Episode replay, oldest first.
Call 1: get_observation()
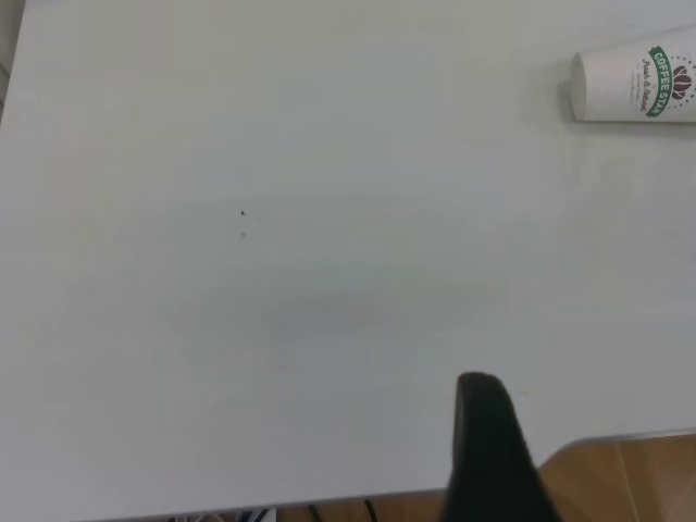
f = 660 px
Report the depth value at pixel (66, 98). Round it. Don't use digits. sixty centimetres
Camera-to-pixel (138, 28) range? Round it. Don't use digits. sixty-four centimetres
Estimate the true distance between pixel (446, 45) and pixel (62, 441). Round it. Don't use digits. forty-seven centimetres
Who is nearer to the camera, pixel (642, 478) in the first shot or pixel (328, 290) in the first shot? pixel (328, 290) in the first shot
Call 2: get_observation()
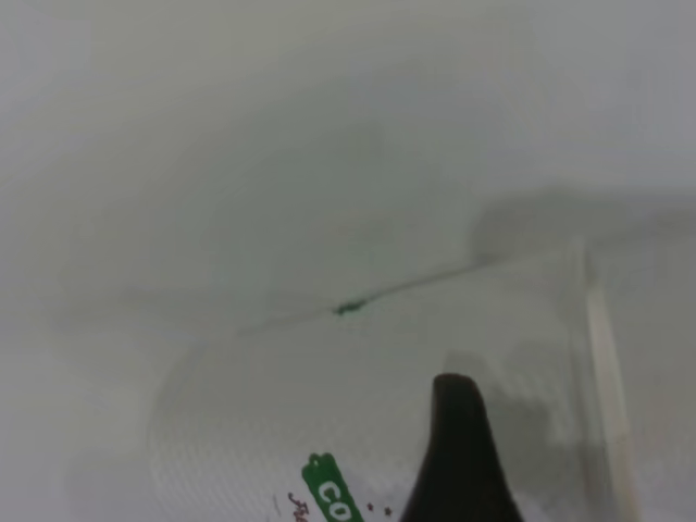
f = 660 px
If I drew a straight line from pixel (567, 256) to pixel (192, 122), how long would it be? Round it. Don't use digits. fourteen centimetres
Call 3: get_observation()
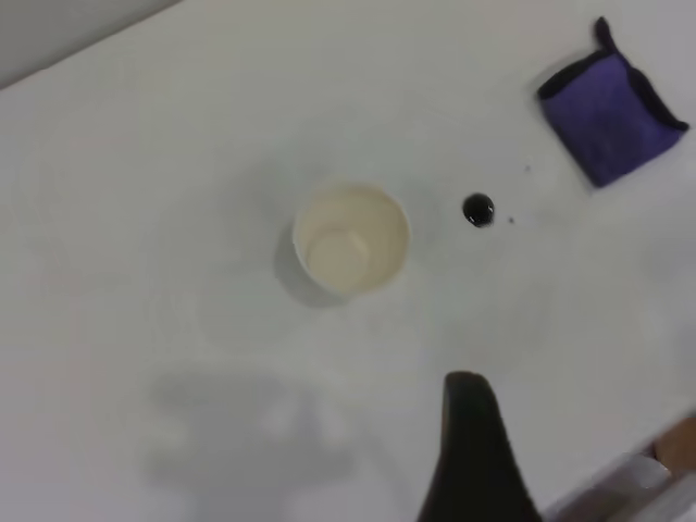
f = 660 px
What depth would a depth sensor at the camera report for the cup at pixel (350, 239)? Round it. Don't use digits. sixty-one centimetres
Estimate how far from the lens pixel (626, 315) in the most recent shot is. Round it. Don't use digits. sixty-four centimetres
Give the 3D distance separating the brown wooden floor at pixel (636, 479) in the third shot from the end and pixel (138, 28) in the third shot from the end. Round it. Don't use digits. one hundred eleven centimetres
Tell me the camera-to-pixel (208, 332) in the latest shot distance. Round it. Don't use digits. fifty-eight centimetres
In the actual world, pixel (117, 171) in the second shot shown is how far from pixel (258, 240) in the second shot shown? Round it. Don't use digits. seven centimetres
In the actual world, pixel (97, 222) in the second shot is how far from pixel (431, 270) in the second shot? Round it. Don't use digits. thirteen centimetres
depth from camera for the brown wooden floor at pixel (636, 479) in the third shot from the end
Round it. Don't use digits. one hundred twenty-two centimetres
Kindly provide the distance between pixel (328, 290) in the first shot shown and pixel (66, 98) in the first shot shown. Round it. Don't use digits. thirty-one centimetres
